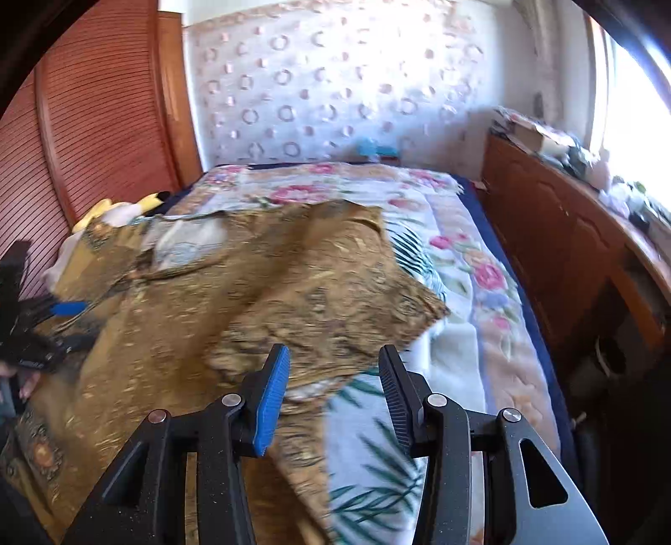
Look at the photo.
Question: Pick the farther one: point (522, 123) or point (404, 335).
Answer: point (522, 123)

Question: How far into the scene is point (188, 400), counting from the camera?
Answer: 5.8 inches

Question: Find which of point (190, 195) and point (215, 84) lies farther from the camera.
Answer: point (215, 84)

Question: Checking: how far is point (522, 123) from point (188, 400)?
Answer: 69.5 inches

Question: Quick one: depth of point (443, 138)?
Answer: 61.7 inches

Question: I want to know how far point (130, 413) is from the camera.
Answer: 5.1 inches

